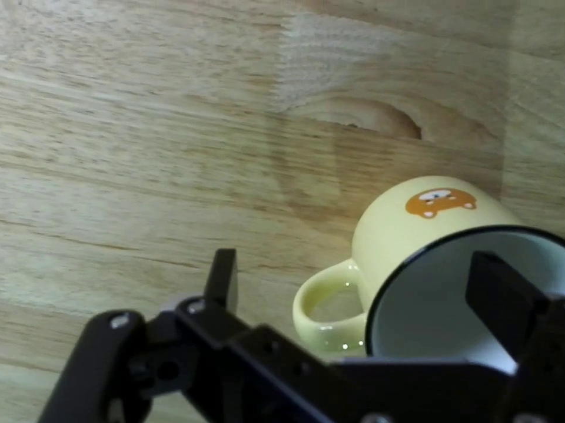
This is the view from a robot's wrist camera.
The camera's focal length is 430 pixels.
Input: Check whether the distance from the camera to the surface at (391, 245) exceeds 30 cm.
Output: No
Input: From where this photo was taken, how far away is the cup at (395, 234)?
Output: 19 cm
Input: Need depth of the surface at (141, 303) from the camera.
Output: 28 cm
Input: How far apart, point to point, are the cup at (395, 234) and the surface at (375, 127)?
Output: 7 cm
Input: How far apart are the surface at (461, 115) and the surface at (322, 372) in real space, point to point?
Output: 19 cm
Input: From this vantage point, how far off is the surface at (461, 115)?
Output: 23 cm
